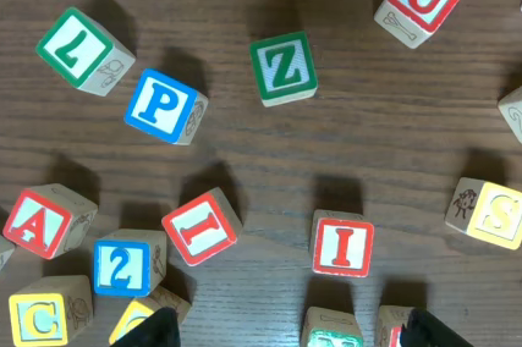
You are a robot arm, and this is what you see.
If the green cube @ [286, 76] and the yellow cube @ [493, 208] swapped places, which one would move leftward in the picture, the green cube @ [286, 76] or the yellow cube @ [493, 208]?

the yellow cube

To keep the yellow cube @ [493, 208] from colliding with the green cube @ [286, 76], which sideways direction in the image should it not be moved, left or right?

left

